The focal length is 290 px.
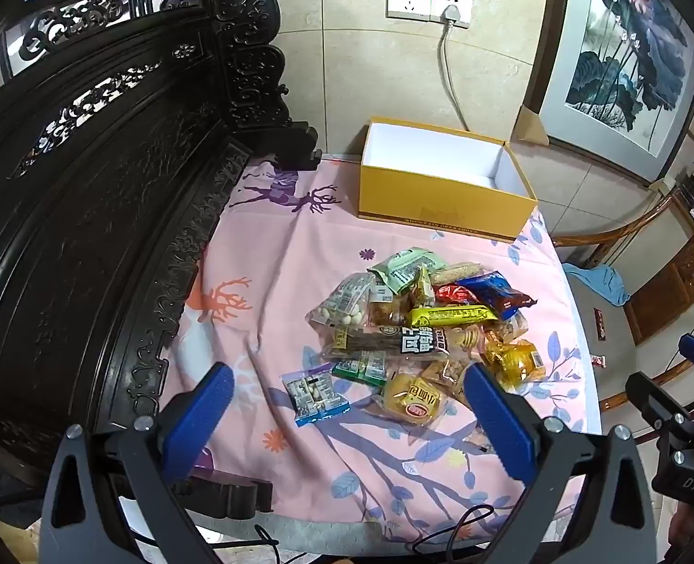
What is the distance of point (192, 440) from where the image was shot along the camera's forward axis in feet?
0.24

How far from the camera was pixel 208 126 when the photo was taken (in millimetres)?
451

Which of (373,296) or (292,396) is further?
(373,296)

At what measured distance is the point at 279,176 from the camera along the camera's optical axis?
0.61m

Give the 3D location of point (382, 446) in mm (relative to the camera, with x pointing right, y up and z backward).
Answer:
(45, -207, -315)

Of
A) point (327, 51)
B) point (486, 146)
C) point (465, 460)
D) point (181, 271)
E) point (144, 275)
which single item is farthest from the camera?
point (486, 146)

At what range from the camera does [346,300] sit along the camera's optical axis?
15.02 inches

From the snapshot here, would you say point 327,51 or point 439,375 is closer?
point 439,375

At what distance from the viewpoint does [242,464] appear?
0.29 meters

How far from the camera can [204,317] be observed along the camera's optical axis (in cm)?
40.3

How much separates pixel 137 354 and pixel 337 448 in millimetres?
281

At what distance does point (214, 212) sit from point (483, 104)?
629 millimetres

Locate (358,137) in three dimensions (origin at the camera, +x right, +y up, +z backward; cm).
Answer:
(2.9, 35.5, -63.5)

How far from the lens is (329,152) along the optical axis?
2.225 feet

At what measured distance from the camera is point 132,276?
303 mm

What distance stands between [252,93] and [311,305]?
17.48 inches

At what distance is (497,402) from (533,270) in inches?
19.72

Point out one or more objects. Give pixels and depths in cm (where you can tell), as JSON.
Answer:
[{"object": "blue-edged packet", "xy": [315, 398], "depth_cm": 33.0}, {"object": "open yellow box", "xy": [444, 206], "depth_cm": 47.2}, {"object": "pink patterned cloth", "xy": [273, 275], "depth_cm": 45.8}, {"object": "dark carved wooden backrest", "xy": [92, 196]}]
